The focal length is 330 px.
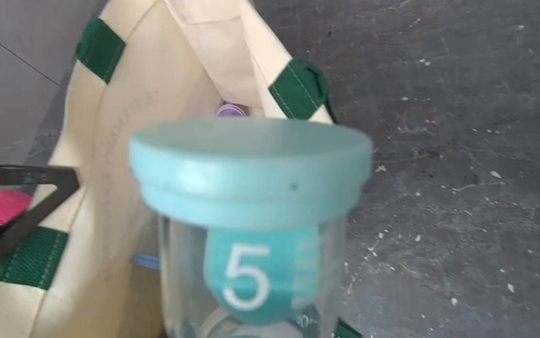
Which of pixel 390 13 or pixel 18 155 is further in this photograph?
pixel 18 155

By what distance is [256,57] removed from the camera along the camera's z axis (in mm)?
251

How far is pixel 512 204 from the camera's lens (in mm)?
350

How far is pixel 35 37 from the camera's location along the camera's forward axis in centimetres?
60.9

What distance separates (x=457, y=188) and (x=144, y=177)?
378 millimetres

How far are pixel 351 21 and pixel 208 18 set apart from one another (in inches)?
11.06

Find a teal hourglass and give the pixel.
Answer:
(251, 178)

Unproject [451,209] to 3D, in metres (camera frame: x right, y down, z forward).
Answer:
(0.193, 0.039, 0.363)

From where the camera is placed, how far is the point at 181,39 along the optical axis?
0.328 m

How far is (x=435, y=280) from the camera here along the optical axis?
0.346 metres

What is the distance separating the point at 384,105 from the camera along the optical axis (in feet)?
1.375

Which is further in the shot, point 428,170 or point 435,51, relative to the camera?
point 435,51

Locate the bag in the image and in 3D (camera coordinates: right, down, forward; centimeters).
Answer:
(125, 107), at (-13.8, -5.5, 30.0)

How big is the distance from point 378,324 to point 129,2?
372mm

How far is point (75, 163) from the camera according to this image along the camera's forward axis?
24.2cm

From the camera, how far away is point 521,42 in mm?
397

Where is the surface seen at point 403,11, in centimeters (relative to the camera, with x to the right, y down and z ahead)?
(18.2, -20.3, 45.3)

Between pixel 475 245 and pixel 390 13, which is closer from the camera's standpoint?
pixel 475 245

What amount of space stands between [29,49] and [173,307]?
2.397ft
